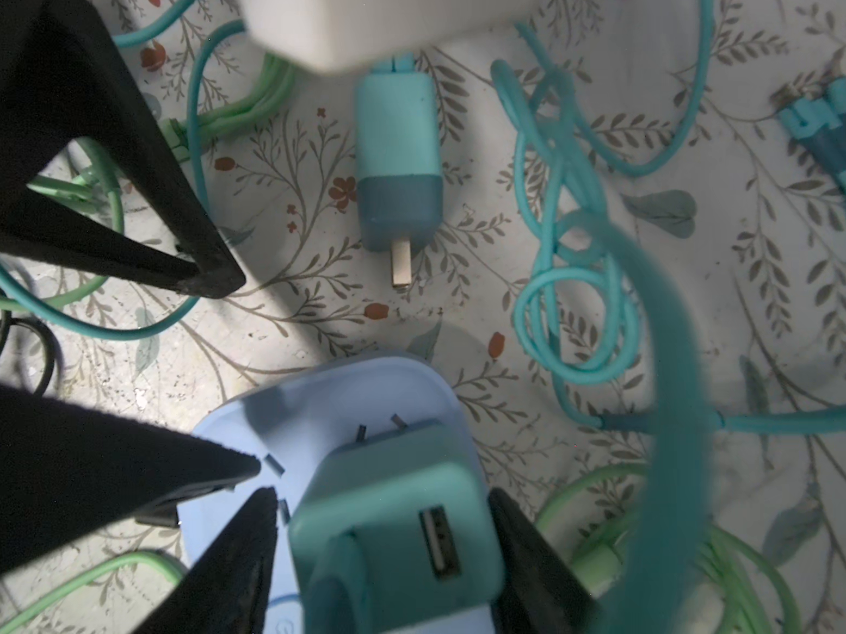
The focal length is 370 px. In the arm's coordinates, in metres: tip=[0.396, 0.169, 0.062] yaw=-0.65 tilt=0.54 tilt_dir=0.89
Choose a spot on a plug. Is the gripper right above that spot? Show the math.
Plug: at (373, 546)
Where the gripper would land: (376, 508)
Gap right in the picture ≈ -0.001 m
Gap up in the picture ≈ 0.005 m (measured in the arm's xy plane; from this camera angle, the point appears below the landing spot)
Picture right, in the arm's axes = (cos(yaw), sin(yaw)) = (cos(-0.65), sin(-0.65)) = (0.796, -0.605)
Picture up, in the arm's axes = (-sin(yaw), cos(yaw)) = (0.605, 0.796)
Move = gap right × picture right + gap up × picture up = -0.001 × (0.796, -0.605) + 0.005 × (0.605, 0.796) = (0.002, 0.005) m
Goal = tip + move = (0.396, 0.169) + (0.002, 0.005) = (0.398, 0.174) m
Distance to move = √(0.002² + 0.005²) = 0.005 m
Lined up (within 0.02 m)? 0.005 < 0.02, so yes
